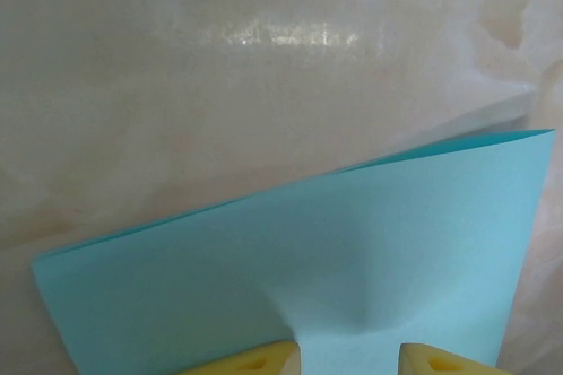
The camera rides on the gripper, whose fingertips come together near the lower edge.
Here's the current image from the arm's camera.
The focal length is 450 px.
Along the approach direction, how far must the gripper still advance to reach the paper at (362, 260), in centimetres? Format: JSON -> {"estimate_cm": 0.7}
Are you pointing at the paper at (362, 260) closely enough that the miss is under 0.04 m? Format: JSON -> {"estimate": true}
